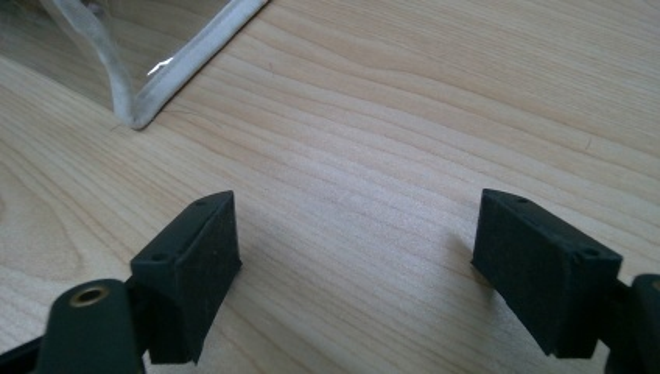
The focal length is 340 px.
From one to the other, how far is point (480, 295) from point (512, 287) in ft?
0.085

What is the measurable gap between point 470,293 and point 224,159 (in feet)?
0.304

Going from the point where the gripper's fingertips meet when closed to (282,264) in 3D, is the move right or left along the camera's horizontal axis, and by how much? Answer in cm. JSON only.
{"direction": "left", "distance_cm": 2.3}

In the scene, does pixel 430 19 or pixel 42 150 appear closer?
pixel 42 150

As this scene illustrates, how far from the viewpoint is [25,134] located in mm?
127

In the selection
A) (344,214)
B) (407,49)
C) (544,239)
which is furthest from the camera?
(407,49)

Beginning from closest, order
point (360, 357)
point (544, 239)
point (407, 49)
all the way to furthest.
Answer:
point (544, 239) → point (360, 357) → point (407, 49)

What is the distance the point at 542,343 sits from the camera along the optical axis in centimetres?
6.7

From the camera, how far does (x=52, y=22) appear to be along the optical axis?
161 mm

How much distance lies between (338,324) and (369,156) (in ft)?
0.192

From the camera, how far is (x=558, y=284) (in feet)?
0.205

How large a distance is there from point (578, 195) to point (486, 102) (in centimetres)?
4.8

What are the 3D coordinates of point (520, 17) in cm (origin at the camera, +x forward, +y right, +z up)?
(16.4, 9.3, 8.2)

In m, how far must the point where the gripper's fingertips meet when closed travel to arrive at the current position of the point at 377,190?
0.010

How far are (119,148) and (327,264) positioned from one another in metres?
0.088

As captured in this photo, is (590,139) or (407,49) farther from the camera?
(407,49)

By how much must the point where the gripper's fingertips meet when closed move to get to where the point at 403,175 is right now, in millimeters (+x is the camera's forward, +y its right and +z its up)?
(7, 17, 11)

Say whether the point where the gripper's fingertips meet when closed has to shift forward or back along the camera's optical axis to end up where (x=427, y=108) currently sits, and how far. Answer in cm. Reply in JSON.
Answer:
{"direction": "forward", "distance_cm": 2.3}

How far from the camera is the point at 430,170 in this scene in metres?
0.121

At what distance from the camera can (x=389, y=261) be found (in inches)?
4.11

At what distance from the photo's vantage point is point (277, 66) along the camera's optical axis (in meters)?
0.146

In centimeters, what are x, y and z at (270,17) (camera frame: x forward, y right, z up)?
(16.3, -2.9, 8.2)

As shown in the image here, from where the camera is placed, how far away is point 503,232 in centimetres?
7.8

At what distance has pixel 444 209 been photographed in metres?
0.113

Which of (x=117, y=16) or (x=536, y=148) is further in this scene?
(x=117, y=16)

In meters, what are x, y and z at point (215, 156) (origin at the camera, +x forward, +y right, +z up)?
(0.123, -0.041, 0.011)
